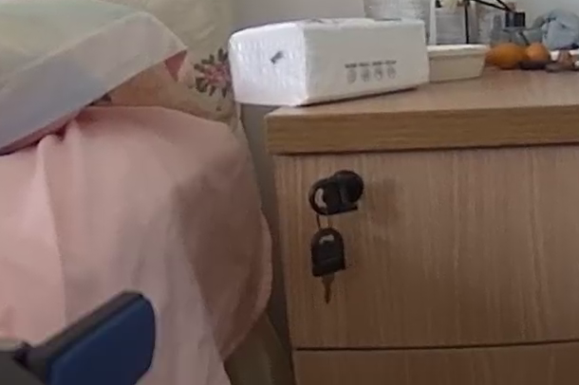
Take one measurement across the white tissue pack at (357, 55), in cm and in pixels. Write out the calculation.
Physical size ≈ 16.3 cm
Edge pixels: (230, 72), (427, 47)
Apparent size = √((427 - 230)² + (72 - 47)²) = 199 px
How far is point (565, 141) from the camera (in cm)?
45.1
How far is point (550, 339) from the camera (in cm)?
48.2
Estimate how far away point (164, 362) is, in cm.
38.5
